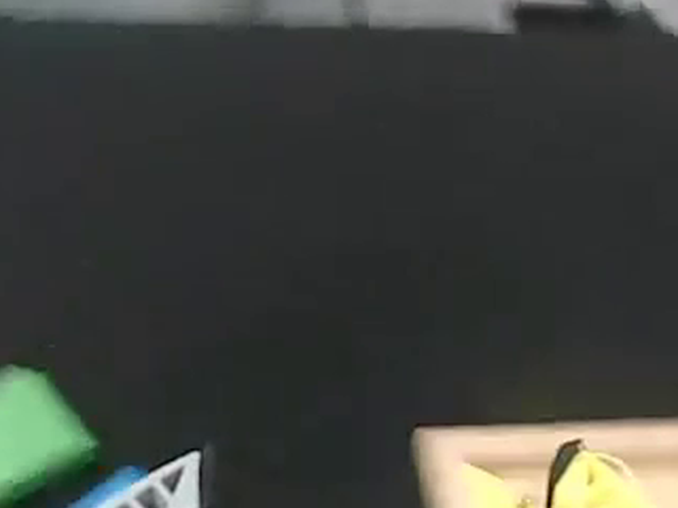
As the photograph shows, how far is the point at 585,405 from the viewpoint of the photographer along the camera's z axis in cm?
30.9

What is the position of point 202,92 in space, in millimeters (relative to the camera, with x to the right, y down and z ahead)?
(-58, -68, 406)

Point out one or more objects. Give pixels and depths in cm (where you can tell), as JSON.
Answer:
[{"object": "green square", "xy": [5, 434], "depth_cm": 26.3}, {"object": "small blue triangle", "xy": [90, 498]}]

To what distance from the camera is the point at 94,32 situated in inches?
16.89

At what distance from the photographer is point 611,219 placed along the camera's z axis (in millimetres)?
376

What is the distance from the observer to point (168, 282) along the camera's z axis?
0.327 metres

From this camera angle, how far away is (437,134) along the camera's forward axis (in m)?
0.403

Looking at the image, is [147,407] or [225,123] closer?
[147,407]

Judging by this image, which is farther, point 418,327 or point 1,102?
point 1,102

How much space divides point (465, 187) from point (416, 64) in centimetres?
8.3

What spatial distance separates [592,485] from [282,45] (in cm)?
34.4

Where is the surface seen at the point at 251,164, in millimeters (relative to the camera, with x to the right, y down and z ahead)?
(-34, -35, 377)

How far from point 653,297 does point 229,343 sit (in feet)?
0.495

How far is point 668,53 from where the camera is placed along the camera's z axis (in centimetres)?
46.5

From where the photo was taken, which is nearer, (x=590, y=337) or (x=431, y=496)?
(x=431, y=496)

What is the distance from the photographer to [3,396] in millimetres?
273

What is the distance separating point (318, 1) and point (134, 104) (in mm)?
163

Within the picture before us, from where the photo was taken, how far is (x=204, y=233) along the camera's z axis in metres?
0.346
